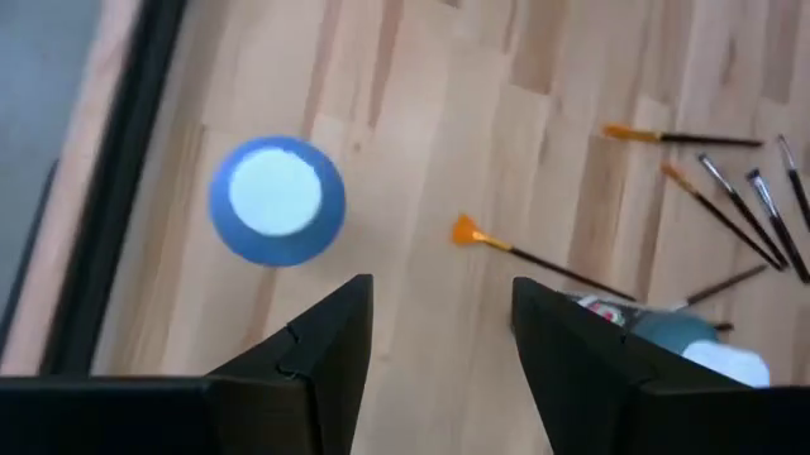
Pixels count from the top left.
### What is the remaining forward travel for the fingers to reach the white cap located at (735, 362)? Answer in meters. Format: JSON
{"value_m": 0.048}

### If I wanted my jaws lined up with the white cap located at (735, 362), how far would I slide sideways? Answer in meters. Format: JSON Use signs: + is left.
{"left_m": -0.131}

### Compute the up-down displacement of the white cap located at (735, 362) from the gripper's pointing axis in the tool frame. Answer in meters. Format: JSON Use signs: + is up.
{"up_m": -0.057}

